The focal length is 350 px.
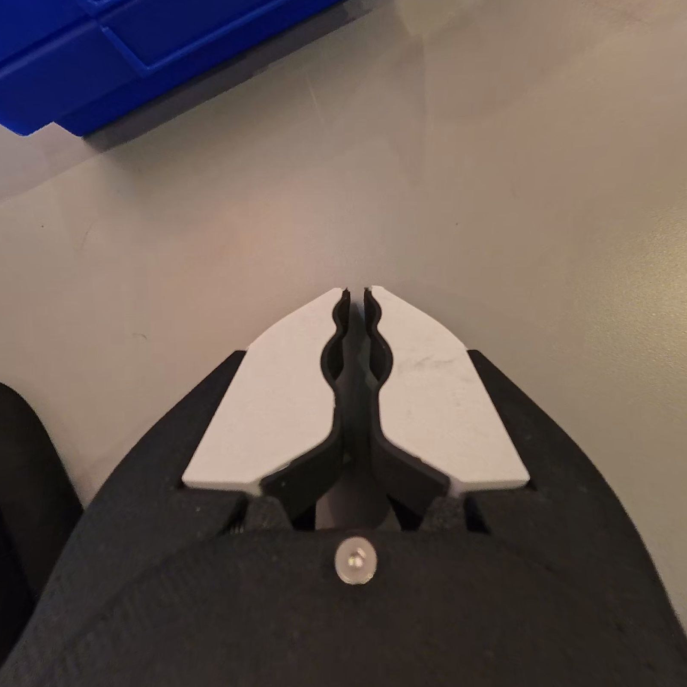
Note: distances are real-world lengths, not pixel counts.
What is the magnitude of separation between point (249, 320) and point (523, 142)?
0.145 m

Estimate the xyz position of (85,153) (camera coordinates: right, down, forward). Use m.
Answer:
(-0.138, -0.103, 0.185)

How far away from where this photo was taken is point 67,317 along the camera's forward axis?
0.173 meters

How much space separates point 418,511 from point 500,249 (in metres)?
0.112

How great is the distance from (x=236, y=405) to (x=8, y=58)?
0.553 feet

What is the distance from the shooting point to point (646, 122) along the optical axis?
13.5 centimetres

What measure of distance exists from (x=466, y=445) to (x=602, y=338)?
9.9 cm

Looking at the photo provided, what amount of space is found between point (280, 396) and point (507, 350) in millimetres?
97

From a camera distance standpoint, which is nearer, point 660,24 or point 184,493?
point 184,493

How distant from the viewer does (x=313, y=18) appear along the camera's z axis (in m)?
0.171

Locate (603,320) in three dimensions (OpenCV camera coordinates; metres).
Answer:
(0.101, -0.009, 0.130)

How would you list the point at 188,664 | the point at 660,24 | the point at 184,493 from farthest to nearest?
the point at 660,24 > the point at 184,493 > the point at 188,664

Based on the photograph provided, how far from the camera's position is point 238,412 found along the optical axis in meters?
0.078

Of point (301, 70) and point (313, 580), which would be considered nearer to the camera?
point (313, 580)

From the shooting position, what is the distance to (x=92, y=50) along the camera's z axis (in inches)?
5.35

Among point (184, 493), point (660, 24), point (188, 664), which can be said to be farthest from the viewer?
point (660, 24)

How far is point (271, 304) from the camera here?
0.510ft

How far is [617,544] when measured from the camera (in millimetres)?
55

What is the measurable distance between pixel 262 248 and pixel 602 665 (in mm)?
159

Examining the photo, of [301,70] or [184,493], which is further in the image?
[301,70]

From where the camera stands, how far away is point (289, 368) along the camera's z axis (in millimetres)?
90

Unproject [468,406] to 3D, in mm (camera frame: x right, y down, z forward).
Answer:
(28, 14, 77)

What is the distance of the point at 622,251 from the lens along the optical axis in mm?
131
